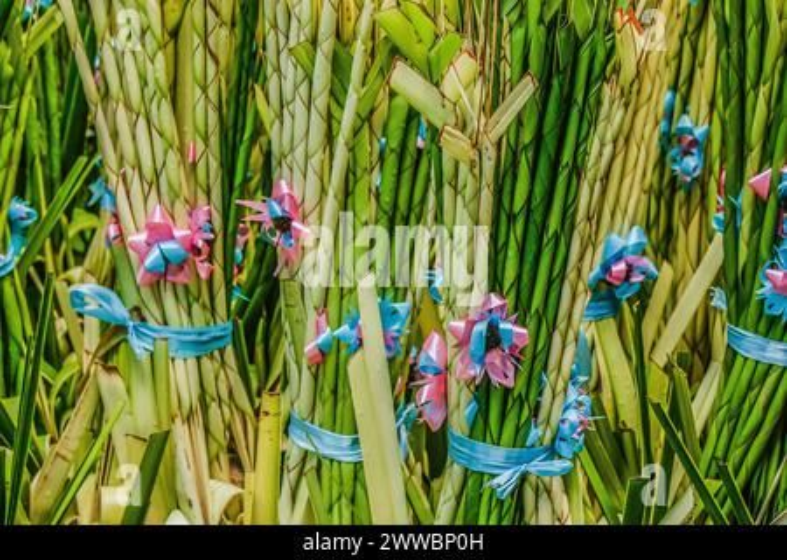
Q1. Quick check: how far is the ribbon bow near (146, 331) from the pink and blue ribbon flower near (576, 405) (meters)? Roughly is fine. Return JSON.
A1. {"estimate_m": 0.4}

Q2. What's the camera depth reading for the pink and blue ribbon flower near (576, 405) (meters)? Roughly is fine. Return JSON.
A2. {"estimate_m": 1.5}

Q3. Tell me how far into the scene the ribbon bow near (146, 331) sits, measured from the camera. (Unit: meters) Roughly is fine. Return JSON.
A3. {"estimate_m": 1.5}

